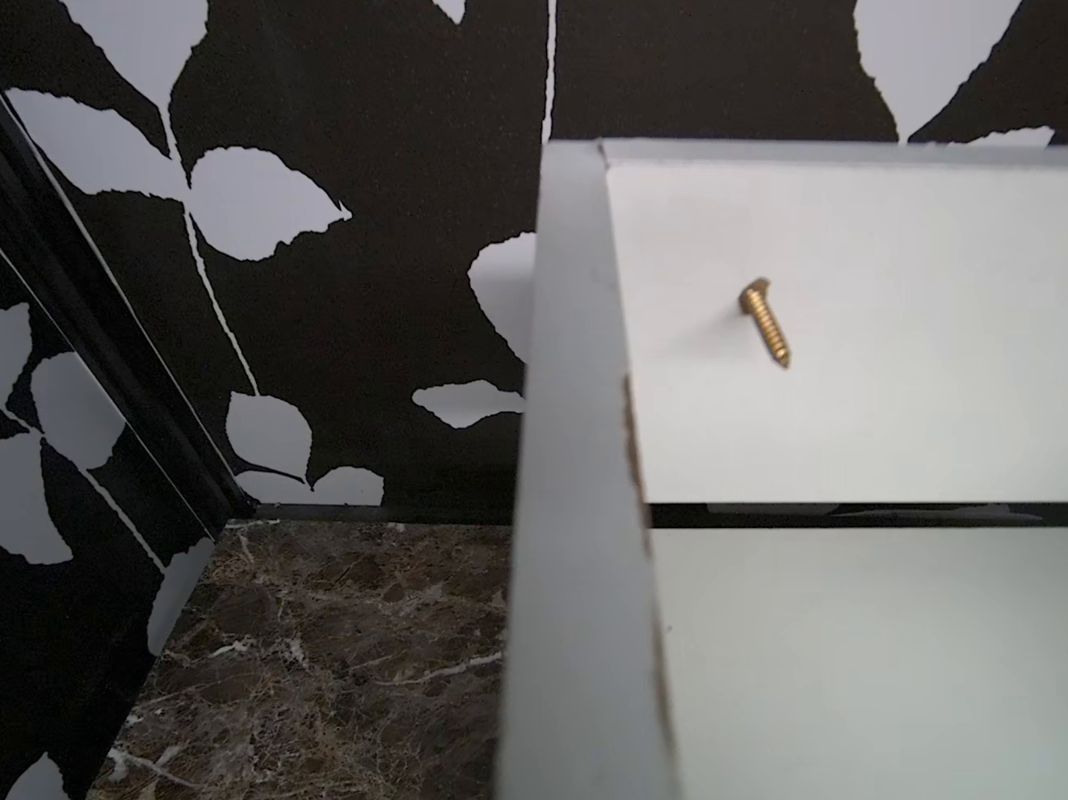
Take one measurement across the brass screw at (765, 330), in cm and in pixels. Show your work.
Real size ≈ 1.5 cm
Endpoints: (751, 283), (775, 360)
Apparent size = √((775 - 751)² + (360 - 283)²) = 81 px
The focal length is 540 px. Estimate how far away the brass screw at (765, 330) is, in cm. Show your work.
Distance = focal length · real size / apparent size = 540 · 1.5 / 81 = 10.0 cm
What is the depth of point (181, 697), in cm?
39.1
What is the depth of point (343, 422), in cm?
45.8
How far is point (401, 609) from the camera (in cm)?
43.7
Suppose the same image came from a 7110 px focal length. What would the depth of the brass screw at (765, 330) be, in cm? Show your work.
Distance = focal length · real size / apparent size = 7110 · 1.5 / 81 = 131.7 cm
